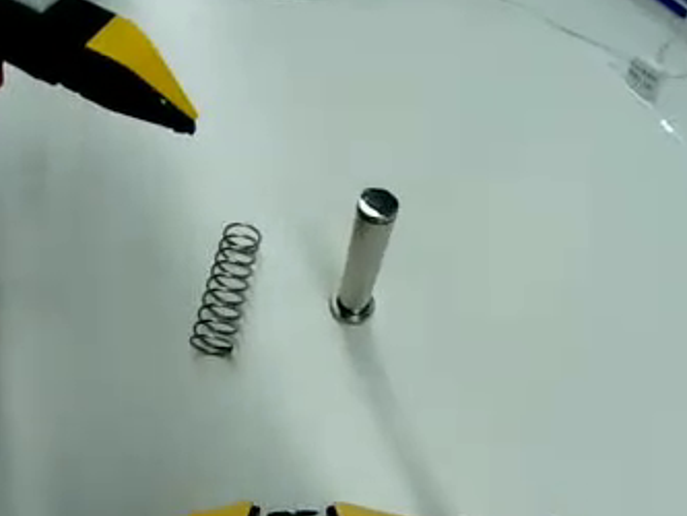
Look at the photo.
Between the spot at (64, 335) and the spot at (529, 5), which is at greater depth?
The spot at (529, 5)
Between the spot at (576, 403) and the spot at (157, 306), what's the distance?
167 millimetres
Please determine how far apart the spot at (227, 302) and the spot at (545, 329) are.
128 millimetres
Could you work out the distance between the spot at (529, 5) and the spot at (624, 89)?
185 millimetres
